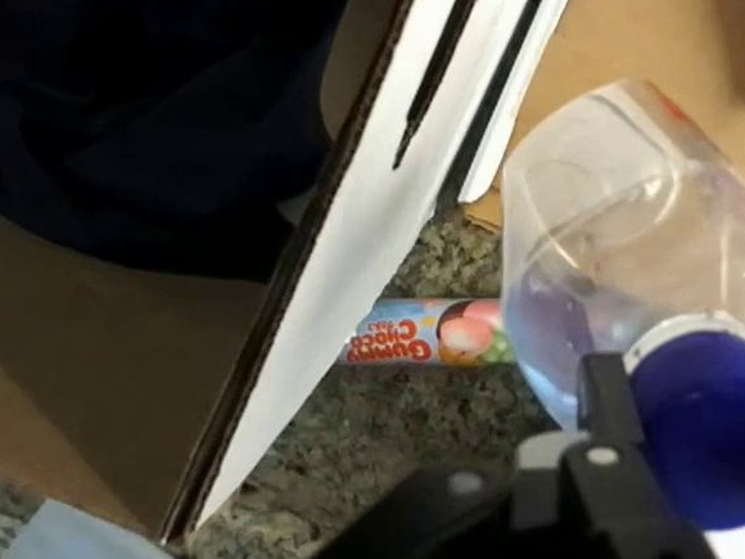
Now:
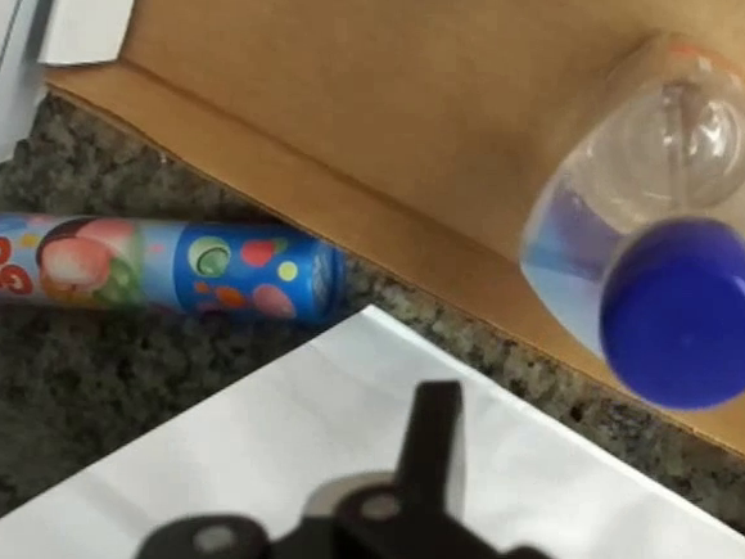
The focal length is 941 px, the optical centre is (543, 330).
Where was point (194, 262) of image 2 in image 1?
hidden
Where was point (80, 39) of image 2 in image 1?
[476, 180]
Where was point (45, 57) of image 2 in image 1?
[461, 197]
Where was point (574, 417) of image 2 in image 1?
out of view
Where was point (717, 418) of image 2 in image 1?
out of view
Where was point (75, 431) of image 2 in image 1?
[420, 454]
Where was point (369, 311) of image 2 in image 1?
hidden
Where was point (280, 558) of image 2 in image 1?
on the gripper
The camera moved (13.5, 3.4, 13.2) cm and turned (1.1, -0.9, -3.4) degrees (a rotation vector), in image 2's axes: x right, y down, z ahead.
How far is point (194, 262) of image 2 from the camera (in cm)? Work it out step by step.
In image 1: hidden, so can't triangulate
Estimated depth ≈ 33.4 cm
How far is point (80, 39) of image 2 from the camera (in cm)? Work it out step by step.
In image 1: (476, 180)
Lens distortion: small
Corrected for the turn = (476, 180) rotated by (-1.1, 0.9, 3.4) degrees = (499, 195)
Shift in x = 499 − 80 = 419 px
Pixels from centre = 499 − 543 = -44 px
Depth = (focal length × move right − pixels from centre × move ahead) / shift = (941 × 13.5 − (-44) × 13.2) / 419 = (12703.5 − (-580.8)) / 419 = 13284.3 / 419 = 31.7 cm
